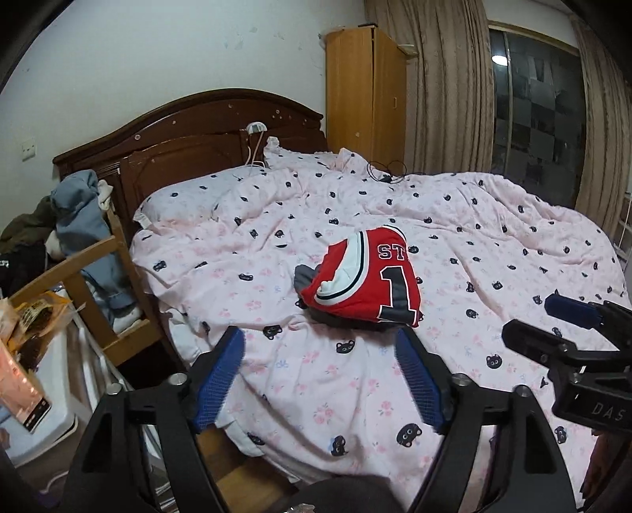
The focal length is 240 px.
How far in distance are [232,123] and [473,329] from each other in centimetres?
139.7

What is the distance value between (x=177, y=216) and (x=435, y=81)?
2173 mm

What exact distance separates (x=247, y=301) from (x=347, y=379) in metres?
0.205

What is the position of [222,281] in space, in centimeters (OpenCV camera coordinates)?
(-17.2, 2.6, 42.1)

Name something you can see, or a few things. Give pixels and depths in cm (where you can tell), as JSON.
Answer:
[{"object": "pink quilt", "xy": [494, 245], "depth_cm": 65.4}, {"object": "folded grey garment", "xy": [303, 276], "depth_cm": 43.6}, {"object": "folded red jersey", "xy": [367, 276], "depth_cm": 34.7}, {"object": "wooden chair", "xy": [87, 309]}, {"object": "dark wooden headboard", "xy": [198, 130], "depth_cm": 98.6}, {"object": "wardrobe", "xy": [363, 91], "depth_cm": 136.6}]

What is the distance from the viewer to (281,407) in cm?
25.4

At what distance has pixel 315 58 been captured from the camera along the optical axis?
133.4cm

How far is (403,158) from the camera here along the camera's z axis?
78.90 inches

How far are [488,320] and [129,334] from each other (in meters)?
0.754

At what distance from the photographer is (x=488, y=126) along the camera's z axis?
4.458ft

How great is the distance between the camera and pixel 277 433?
250mm

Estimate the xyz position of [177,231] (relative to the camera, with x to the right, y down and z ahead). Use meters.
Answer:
(-0.367, -0.094, 0.564)

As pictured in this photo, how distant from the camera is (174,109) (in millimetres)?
834

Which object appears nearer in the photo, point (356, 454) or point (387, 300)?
point (356, 454)

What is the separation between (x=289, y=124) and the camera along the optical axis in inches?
55.86

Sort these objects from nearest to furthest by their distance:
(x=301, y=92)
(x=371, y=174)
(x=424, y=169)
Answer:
1. (x=371, y=174)
2. (x=301, y=92)
3. (x=424, y=169)

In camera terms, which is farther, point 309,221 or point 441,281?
point 309,221

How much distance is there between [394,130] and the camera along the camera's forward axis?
1719mm
